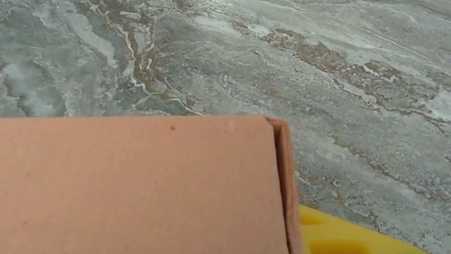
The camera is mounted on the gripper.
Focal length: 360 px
the box at (122, 215) above/below tool axis (wrist cam) = up 3.4 cm
hand lateral shift for the box at (122, 215) = left 2.1 cm
